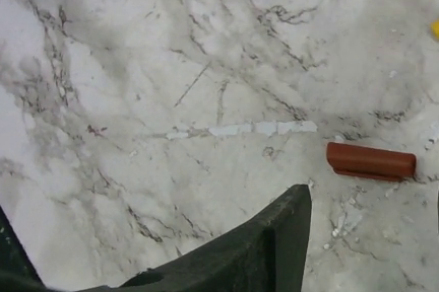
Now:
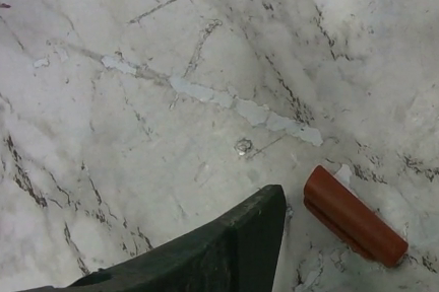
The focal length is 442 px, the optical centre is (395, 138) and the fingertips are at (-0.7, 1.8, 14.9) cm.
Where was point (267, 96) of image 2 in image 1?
[272, 113]
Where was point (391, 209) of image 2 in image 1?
[383, 147]
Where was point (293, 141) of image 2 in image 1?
[298, 135]
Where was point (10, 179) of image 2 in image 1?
[137, 233]
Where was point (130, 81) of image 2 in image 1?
[186, 141]
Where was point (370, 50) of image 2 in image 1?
[327, 54]
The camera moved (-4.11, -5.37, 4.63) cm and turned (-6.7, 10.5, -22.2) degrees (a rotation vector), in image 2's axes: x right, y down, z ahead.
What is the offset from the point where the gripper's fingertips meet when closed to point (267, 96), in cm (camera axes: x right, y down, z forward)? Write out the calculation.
In image 1: (272, 113)
Lens distortion: small
With the camera's turn undone = (272, 113) rotated by (6.7, -10.5, 22.2) degrees = (209, -7)
Parallax in y = -7 − 96 = -103 px
Pixels from centre = -7 − 138 = -145 px
Depth = (focal length × move down − pixels from centre × move ahead) ÷ parallax = (442 × (-5.37) − (-145) × 4.63) ÷ (-103) = (-2373.54 − (-671.35)) ÷ (-103) = -1702.19 ÷ (-103) = 16.5 cm
Right of the camera = (x − centre x) × depth ÷ focal length = (267 − 395) × 16.5 ÷ 442 = -4.8 cm
Down from the camera = (y − centre y) × depth ÷ focal length = (96 − 138) × 16.5 ÷ 442 = -1.6 cm
Offset = (right, down, depth) − fingertips = (-4.8, -1.6, 16.5) − (-0.7, 1.8, 14.9) = (-4.1, -3.4, 1.6) cm
Between the fingers? no
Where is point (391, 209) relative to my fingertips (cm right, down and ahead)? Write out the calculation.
In image 1: (383, 147)
Lens distortion: small
With the camera's turn undone = (383, 147) rotated by (6.7, -10.5, 22.2) degrees = (310, 75)
Parallax in y = 75 − 209 = -134 px
Pixels from centre = 75 − 138 = -63 px
Depth = (focal length × move down − pixels from centre × move ahead) ÷ parallax = (442 × (-5.37) − (-63) × 4.63) ÷ (-134) = (-2373.54 − (-291.69)) ÷ (-134) = -2081.85 ÷ (-134) = 15.5 cm
Right of the camera = (x − centre x) × depth ÷ focal length = (391 − 395) × 15.5 ÷ 442 = -0.1 cm
Down from the camera = (y − centre y) × depth ÷ focal length = (209 − 138) × 15.5 ÷ 442 = 2.5 cm
Offset = (right, down, depth) − fingertips = (-0.1, 2.5, 15.5) − (-0.7, 1.8, 14.9) = (0.6, 0.7, 0.6) cm
Between the fingers? yes
